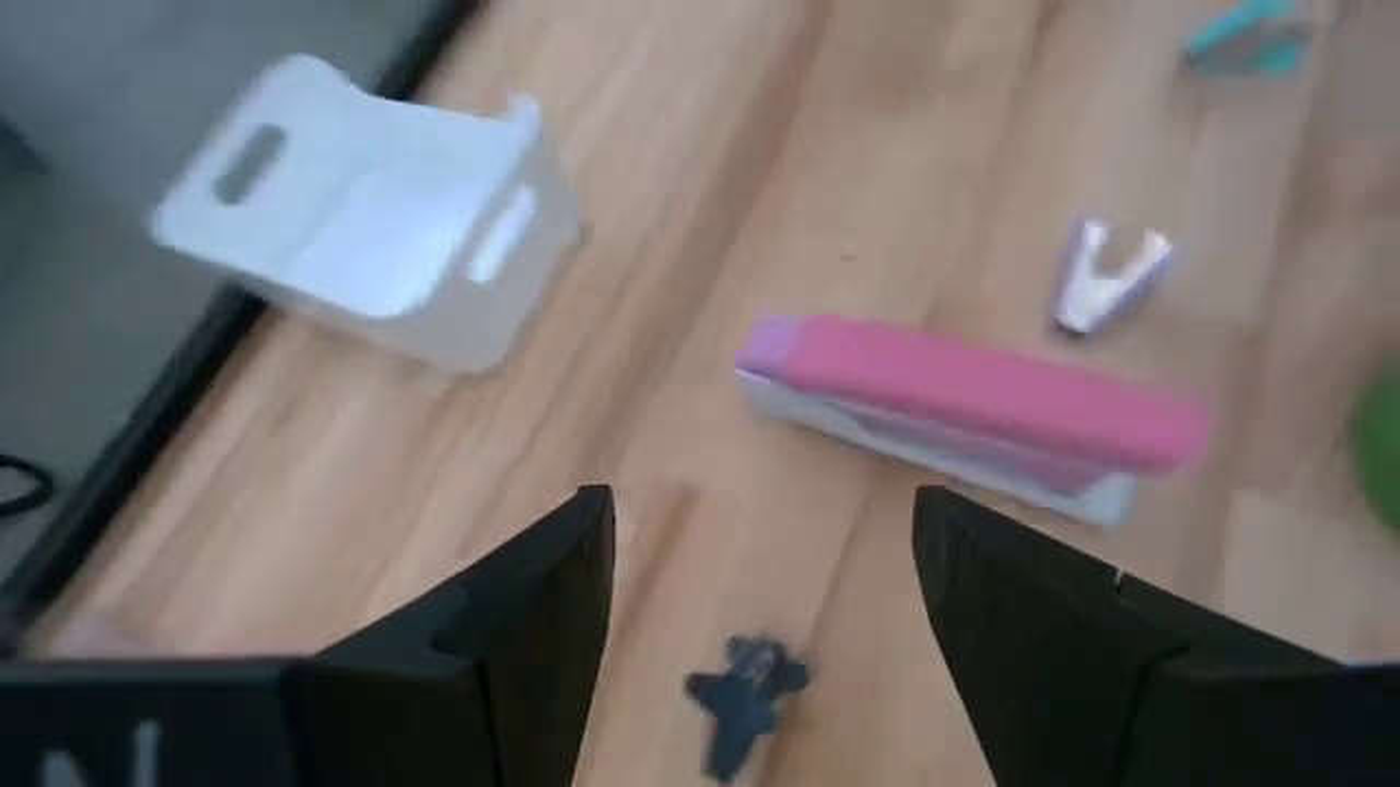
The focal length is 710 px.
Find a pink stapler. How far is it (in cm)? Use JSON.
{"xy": [1042, 429], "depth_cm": 24.3}
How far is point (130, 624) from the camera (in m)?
0.375
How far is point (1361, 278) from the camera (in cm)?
31.0
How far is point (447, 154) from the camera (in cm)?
42.7
